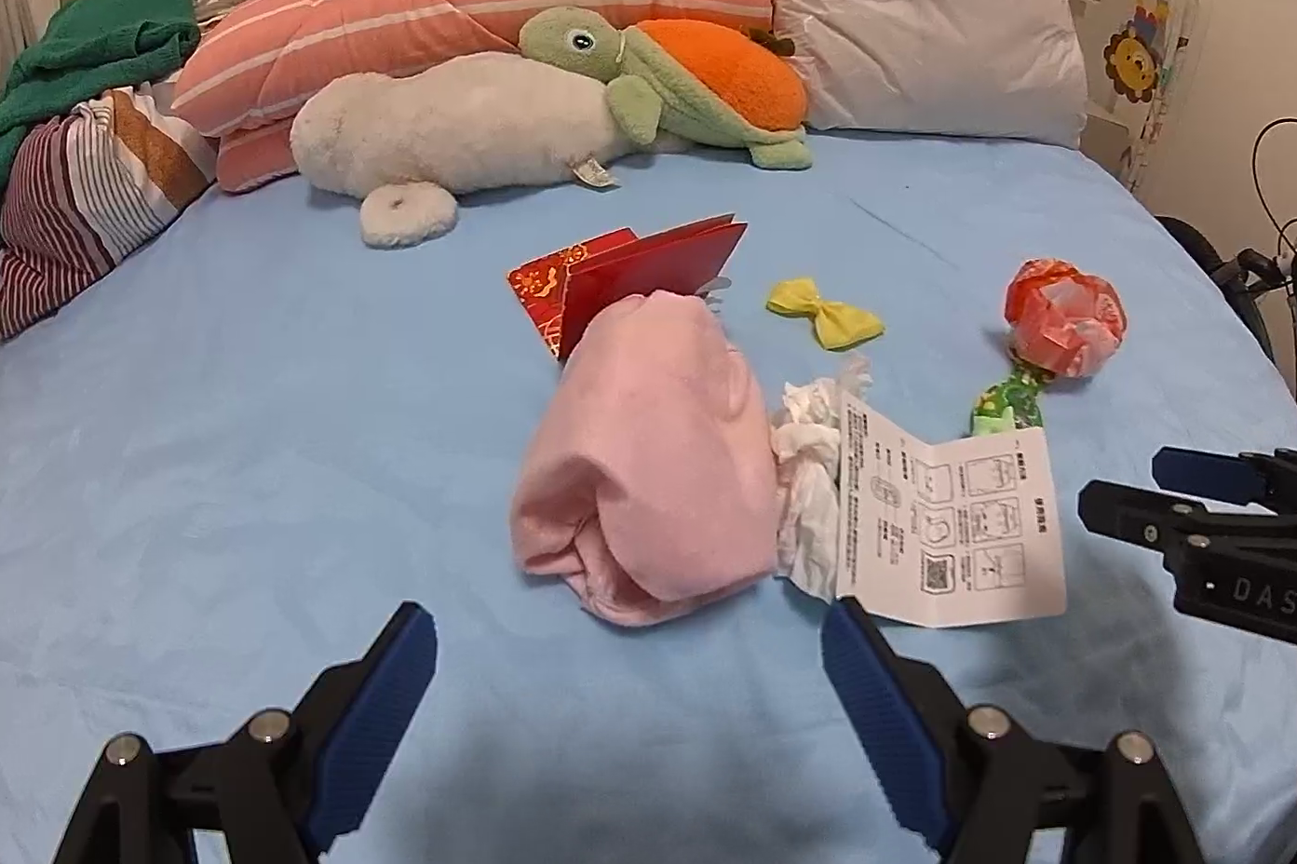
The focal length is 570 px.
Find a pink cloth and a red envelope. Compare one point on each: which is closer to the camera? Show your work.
Pink cloth: at (653, 459), depth ≈ 17.4 cm
Red envelope: at (625, 283), depth ≈ 24.6 cm
Comparison: 17.4 < 24.6
Answer: pink cloth
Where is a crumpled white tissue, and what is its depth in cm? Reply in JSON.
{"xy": [810, 459], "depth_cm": 21.3}
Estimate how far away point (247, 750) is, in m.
0.065
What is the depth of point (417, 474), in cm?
26.2
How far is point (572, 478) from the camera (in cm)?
17.8
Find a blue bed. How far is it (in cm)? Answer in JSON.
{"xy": [205, 459], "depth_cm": 27.4}
